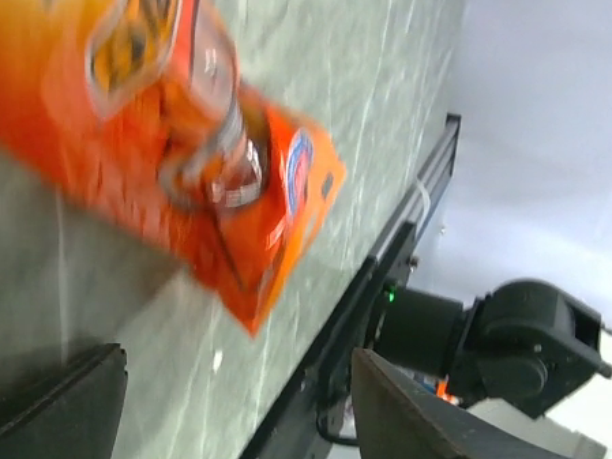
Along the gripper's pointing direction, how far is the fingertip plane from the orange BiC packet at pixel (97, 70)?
0.7 cm in the pointing direction.
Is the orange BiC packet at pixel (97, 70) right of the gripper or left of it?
Left.
